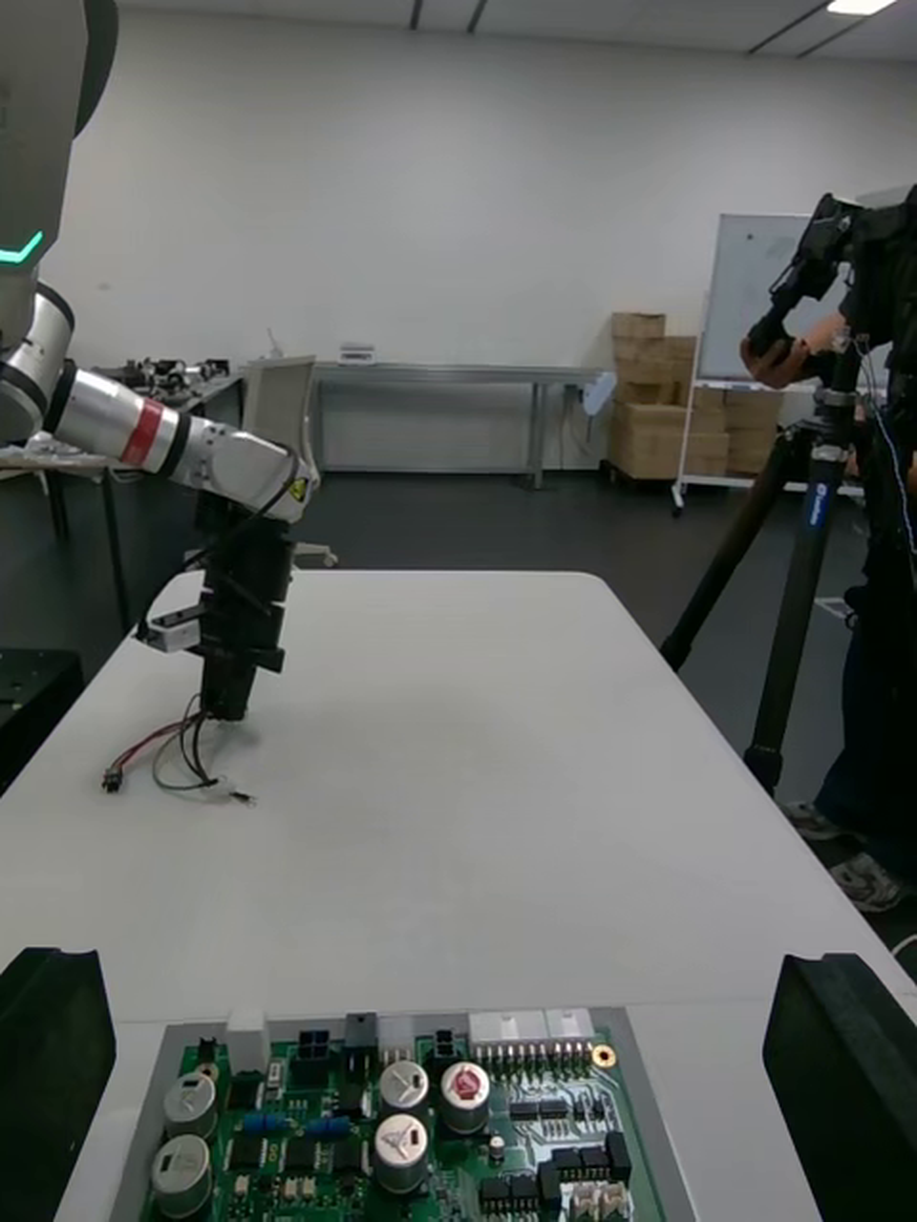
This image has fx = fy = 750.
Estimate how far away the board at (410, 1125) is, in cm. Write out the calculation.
True size ≈ 15.2 cm
Endpoints: (216, 1125), (635, 1125)
Size in the image = 635 − 216 = 419 px
Depth = focal length × true size / size in the image = 750 × 15.2 / 419 = 27.2 cm
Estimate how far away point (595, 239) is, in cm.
466.6
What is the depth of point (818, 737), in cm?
226.6
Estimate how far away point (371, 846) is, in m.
0.625
